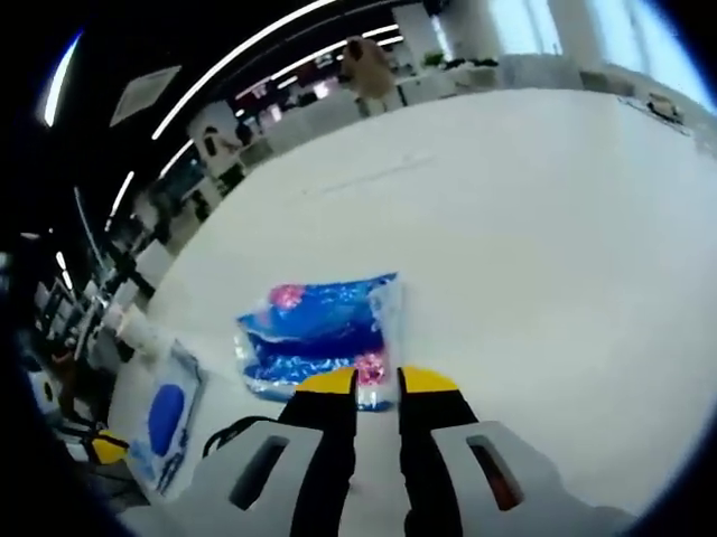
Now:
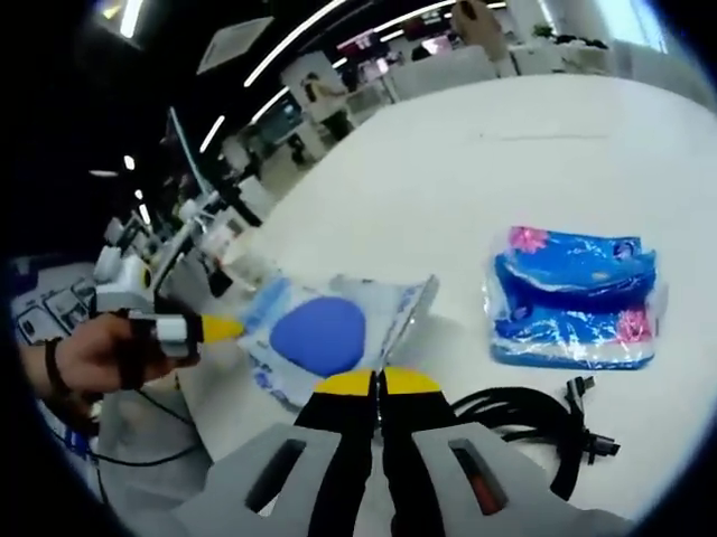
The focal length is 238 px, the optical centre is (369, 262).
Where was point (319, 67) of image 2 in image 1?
[217, 120]
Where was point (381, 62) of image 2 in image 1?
[276, 110]
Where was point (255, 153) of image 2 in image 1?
[164, 210]
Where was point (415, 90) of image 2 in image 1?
[289, 143]
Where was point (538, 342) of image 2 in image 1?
[277, 382]
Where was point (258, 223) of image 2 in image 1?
[151, 292]
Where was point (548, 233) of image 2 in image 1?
[306, 287]
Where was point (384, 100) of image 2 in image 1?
[276, 150]
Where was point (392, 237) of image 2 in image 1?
[217, 304]
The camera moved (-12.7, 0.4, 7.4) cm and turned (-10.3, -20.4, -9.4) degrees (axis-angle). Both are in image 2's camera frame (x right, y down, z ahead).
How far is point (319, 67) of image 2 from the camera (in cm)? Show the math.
In image 1: (217, 120)
Lens distortion: too large to triangulate
Estimated depth ~ 283.3 cm
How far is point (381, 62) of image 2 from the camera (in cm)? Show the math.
In image 1: (276, 110)
Lens distortion: too large to triangulate
Estimated depth ~ 256.7 cm
